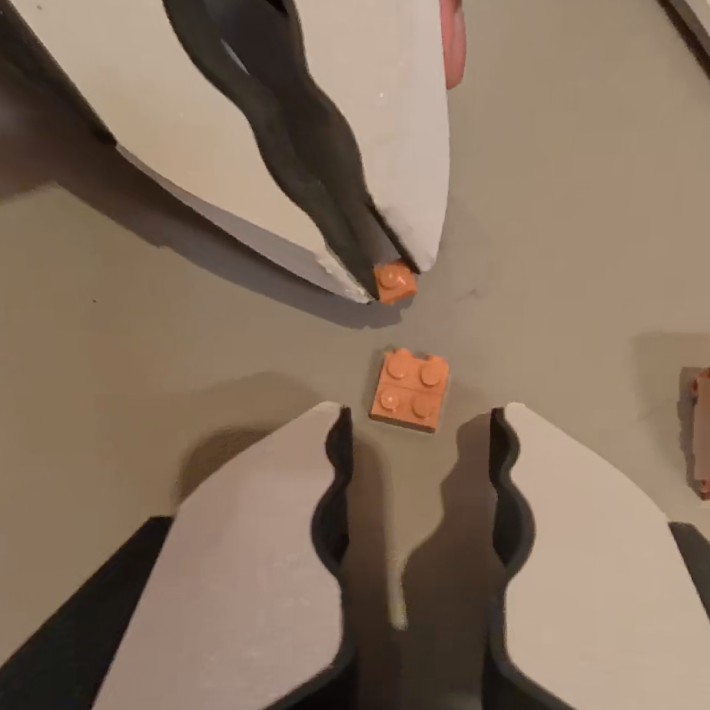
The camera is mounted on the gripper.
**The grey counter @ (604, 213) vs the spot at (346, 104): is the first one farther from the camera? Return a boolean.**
True

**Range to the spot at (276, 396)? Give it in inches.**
It's roughly 6.2in from the lens.

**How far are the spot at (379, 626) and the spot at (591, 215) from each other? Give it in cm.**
Close to 12.0cm.

